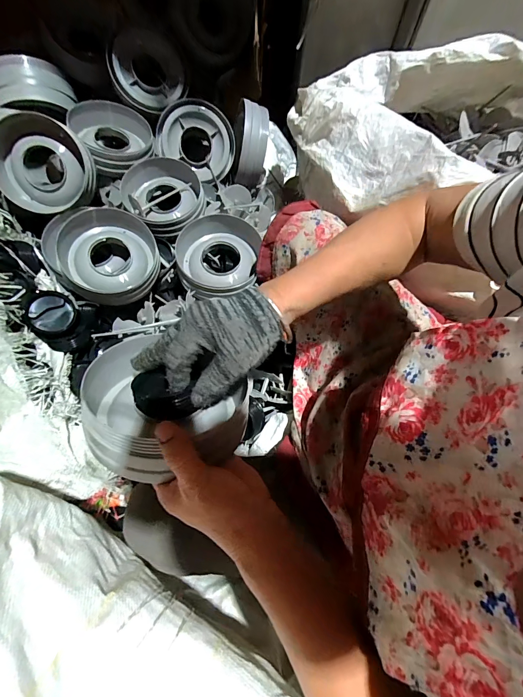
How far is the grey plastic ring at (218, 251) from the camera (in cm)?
58.7
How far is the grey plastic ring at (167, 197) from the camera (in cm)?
64.1
